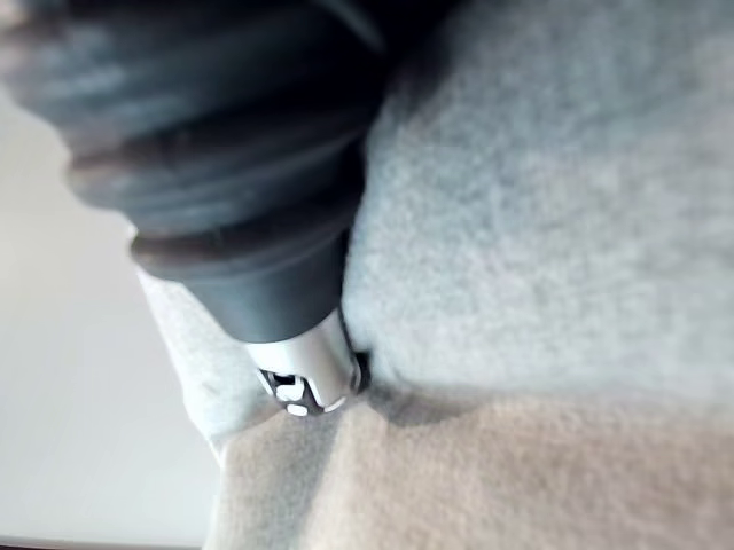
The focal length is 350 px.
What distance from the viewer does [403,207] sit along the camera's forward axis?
0.07m

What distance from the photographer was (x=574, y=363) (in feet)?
0.18

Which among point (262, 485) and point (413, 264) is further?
point (262, 485)

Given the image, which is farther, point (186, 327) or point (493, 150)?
point (186, 327)

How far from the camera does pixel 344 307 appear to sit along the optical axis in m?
0.08

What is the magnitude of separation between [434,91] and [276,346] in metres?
0.06

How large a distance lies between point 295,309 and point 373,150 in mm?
36

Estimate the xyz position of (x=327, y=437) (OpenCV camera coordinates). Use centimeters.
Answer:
(-0.8, 4.1, 9.5)

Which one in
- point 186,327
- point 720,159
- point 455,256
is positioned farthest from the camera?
point 186,327

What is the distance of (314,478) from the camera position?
0.09 m

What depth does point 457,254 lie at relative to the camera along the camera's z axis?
0.06 metres

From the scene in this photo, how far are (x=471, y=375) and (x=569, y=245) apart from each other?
0.03 m

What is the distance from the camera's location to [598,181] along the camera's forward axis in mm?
48

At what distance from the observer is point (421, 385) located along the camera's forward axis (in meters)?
0.08

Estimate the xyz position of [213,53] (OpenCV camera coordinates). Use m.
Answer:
(-0.019, -0.032, 0.047)

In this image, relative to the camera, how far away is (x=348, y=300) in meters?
0.08

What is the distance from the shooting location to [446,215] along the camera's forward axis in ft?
0.20

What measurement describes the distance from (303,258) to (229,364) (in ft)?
0.15

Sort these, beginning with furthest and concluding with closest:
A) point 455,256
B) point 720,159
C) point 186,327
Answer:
point 186,327 → point 455,256 → point 720,159

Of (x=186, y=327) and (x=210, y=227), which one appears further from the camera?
(x=186, y=327)

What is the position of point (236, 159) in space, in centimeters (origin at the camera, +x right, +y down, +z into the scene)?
(-1.9, -2.0, 5.4)

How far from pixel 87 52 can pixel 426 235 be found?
5.5 centimetres

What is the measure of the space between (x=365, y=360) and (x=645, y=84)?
0.07 metres
